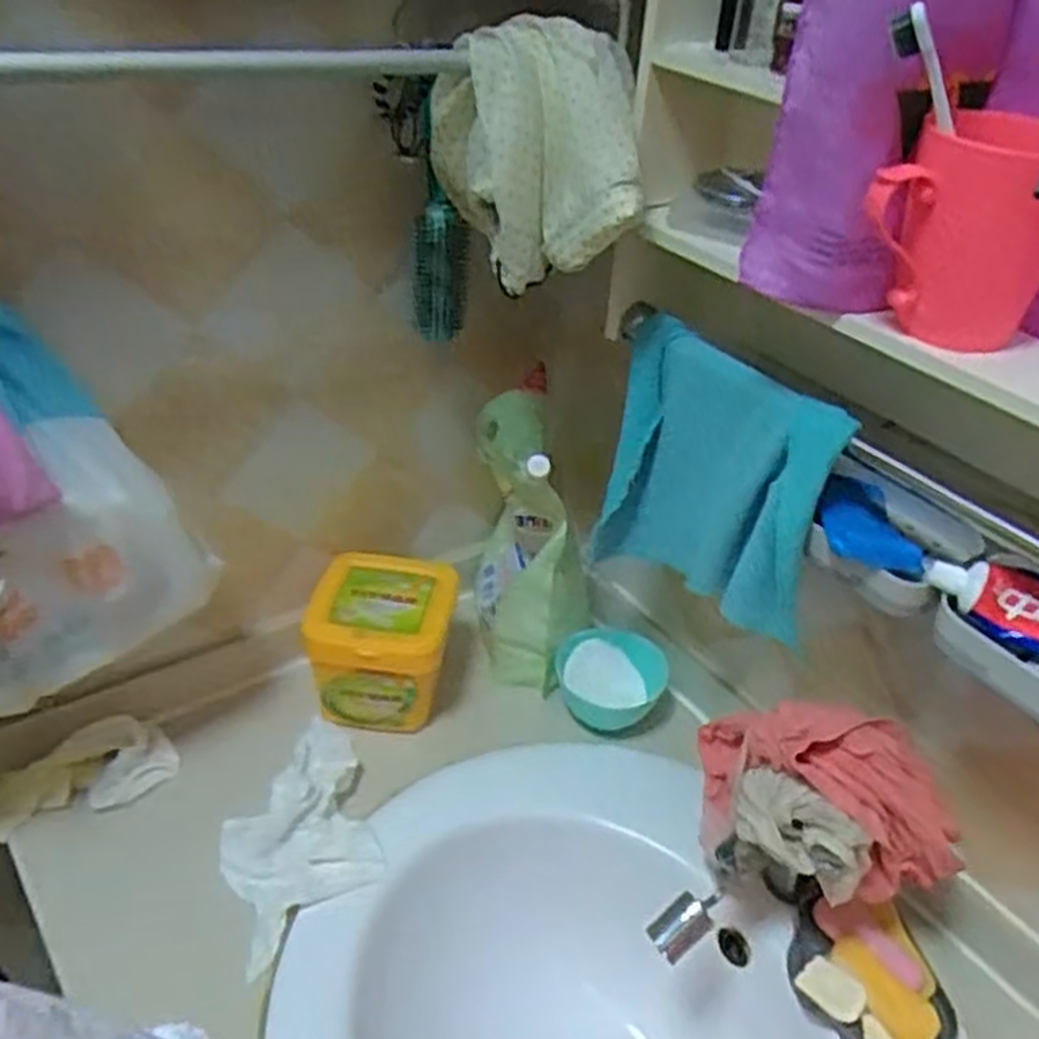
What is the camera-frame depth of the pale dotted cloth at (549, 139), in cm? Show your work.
Opposite edges: (519, 14), (518, 297)
Actual size parallel to the image plane ~ 18.7 cm
Size in the image = sqrt((519 - 518)**2 + (297 - 14)**2) = 283 px
Focal length ~ 950 px
Depth = focal length * actual size / size in the image = 950 * 18.7 / 283 = 62.8 cm
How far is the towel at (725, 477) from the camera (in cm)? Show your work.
Opposite edges: (668, 314), (594, 562)
Actual size parallel to the image plane ~ 18.5 cm
Size in the image = sqrt((668 - 594)**2 + (562 - 314)**2) = 259 px
Depth = focal length * actual size / size in the image = 950 * 18.5 / 259 = 67.9 cm
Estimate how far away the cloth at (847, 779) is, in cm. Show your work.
Opposite edges: (701, 831), (957, 831)
Actual size parallel to the image plane ~ 17.7 cm
Size in the image = 957 - 701 = 256 px
Depth = focal length * actual size / size in the image = 950 * 17.7 / 256 = 65.7 cm
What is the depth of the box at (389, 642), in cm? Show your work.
Opposite edges: (382, 554), (382, 732)
Actual size parallel to the image plane ~ 16.0 cm
Size in the image = 732 - 554 = 178 px
Depth = focal length * actual size / size in the image = 950 * 16.0 / 178 = 85.4 cm
